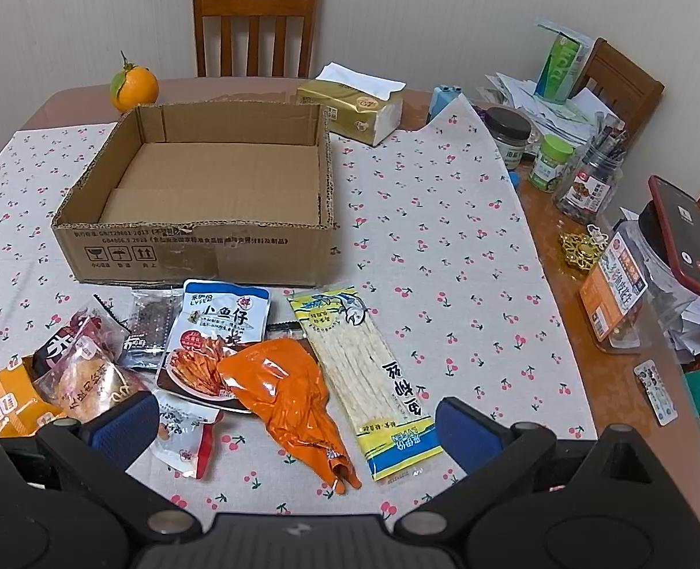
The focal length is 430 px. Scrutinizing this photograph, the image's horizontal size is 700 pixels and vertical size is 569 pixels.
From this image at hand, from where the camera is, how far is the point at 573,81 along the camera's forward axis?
1096mm

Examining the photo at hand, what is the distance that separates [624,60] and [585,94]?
203 millimetres

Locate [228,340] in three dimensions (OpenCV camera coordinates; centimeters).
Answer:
(-9.4, 4.4, 32.3)

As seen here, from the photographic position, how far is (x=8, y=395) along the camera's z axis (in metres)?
0.248

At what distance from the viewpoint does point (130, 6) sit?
1.017m

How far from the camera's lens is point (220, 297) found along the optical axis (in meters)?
0.343

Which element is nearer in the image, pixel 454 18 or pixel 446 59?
pixel 454 18

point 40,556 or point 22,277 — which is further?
point 22,277

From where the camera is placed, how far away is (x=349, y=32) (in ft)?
3.947

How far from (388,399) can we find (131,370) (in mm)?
203

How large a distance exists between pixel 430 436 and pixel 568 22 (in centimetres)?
150.1

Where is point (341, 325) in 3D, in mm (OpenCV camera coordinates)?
(-7, 35, 363)

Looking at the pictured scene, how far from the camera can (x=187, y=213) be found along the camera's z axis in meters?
0.424

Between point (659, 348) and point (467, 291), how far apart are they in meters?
0.266

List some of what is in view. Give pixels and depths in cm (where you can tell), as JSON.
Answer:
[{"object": "orange pouch", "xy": [296, 393], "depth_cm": 29.9}, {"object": "red phone", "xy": [689, 238]}, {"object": "strip pack", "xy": [366, 376], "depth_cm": 33.5}, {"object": "small white-and-red packet", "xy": [187, 437], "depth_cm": 26.9}, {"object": "fish snack bag", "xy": [221, 330], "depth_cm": 32.4}, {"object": "tissue pack", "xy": [354, 111], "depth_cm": 54.9}]

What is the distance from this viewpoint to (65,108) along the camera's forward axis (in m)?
0.593

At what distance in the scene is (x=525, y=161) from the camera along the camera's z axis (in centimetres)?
63.0

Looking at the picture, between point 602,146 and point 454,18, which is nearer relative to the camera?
point 602,146
